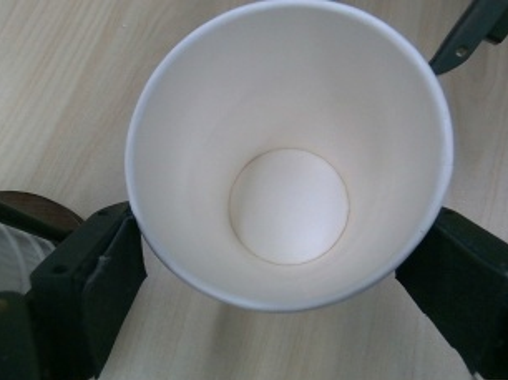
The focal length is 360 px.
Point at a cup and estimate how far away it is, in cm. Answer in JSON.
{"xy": [291, 145], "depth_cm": 15.5}
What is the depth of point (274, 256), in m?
0.154
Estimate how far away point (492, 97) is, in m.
0.196
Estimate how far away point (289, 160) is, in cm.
15.9
